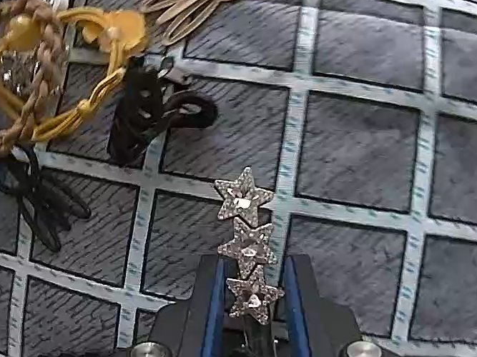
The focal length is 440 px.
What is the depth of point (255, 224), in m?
0.127
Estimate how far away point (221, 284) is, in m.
0.109
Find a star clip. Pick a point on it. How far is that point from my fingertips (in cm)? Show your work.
Where the fingertips would meet: pixel (254, 281), depth ≈ 12.9 cm
Star clip: pixel (241, 196), depth ≈ 13.0 cm
Forward = object depth - fingertip depth = 13.0 - 12.9 = 0.1 cm
Right of the fingertips ≈ -0.4 cm
Down from the fingertips ≈ -2.6 cm
Straight-line distance = √(forward² + right² + down²) = √(0.1² + (-0.4)² + (-2.6)²) = 2.6 cm
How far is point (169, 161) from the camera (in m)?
0.140
